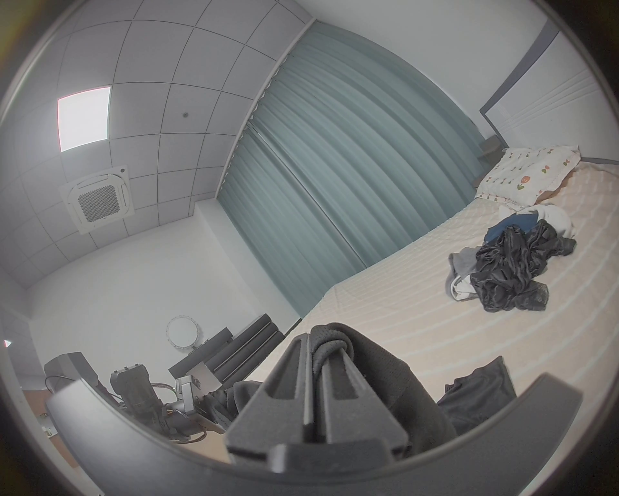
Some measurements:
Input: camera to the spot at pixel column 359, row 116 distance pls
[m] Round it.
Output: 1.3 m
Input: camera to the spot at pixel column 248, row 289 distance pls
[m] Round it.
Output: 2.7 m
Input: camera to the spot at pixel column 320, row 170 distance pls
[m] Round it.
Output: 1.8 m
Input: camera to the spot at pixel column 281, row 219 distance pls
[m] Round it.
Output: 2.3 m
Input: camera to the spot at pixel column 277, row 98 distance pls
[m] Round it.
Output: 1.7 m
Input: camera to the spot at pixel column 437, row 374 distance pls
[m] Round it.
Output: 0.3 m
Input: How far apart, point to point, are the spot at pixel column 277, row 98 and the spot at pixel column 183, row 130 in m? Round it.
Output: 1.2 m
